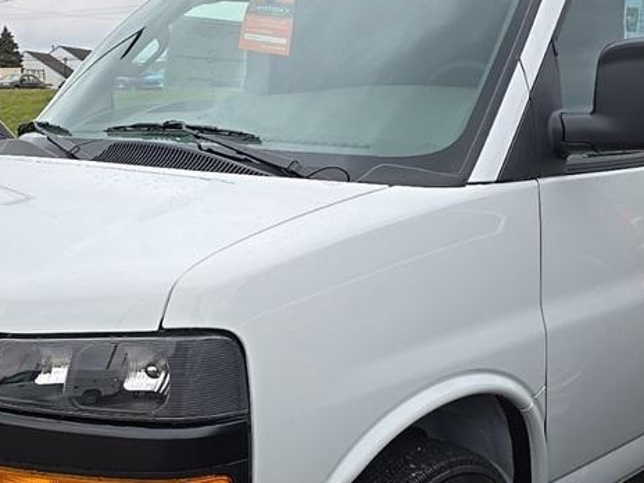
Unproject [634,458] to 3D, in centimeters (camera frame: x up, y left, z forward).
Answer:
(-69, -99, 330)

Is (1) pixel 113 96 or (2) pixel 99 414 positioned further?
(1) pixel 113 96

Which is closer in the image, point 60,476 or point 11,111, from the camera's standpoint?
point 60,476

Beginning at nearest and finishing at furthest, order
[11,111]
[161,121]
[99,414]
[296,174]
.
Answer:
[99,414], [296,174], [161,121], [11,111]

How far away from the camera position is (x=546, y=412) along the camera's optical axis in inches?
110

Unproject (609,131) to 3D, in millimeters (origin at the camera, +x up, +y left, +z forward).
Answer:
(269, -712, 2659)

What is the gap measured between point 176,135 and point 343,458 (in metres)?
1.21

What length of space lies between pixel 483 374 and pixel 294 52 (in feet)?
3.76

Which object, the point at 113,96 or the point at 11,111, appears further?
the point at 11,111

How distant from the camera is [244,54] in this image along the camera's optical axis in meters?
3.23

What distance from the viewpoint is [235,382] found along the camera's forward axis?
200cm

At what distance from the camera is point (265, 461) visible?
2.03 metres

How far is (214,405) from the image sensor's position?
1.97 m

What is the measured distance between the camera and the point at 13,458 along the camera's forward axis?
6.55 feet

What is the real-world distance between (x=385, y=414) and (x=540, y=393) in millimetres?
639

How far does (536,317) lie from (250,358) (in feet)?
3.23

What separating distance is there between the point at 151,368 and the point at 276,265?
12.7 inches

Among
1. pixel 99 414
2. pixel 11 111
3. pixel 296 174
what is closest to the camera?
pixel 99 414

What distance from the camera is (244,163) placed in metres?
2.72

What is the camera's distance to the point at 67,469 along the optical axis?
1967 mm

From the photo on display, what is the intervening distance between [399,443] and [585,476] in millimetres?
885

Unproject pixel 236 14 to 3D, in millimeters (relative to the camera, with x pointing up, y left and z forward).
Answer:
(713, 271, 3418)

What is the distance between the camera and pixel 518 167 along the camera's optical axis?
2665mm
